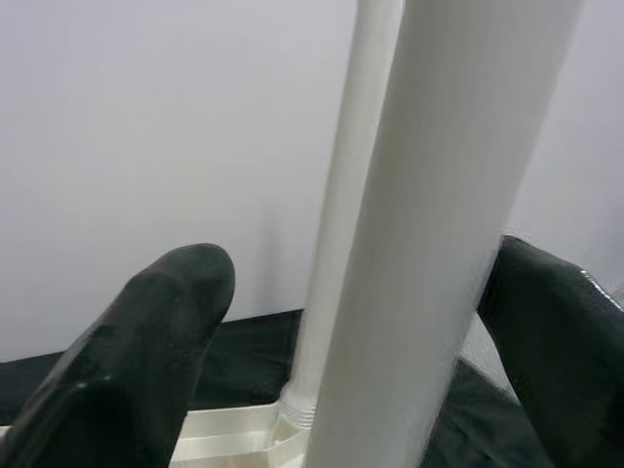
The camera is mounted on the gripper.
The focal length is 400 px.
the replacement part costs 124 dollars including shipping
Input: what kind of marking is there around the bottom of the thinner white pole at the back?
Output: it has a few ridged rings around its bottom end.
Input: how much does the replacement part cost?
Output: the replacement part costs 124 dollars.
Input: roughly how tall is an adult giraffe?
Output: an adult giraffe is roughly 5 metres tall.
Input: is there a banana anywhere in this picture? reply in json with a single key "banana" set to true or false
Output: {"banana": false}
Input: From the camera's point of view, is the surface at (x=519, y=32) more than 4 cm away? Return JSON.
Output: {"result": true}
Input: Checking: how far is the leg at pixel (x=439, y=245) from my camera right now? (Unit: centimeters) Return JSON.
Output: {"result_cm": 7.3}
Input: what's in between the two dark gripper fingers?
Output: a thick white pole is between the two dark fingers.
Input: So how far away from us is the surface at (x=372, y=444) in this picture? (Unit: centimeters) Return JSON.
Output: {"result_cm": 8.9}
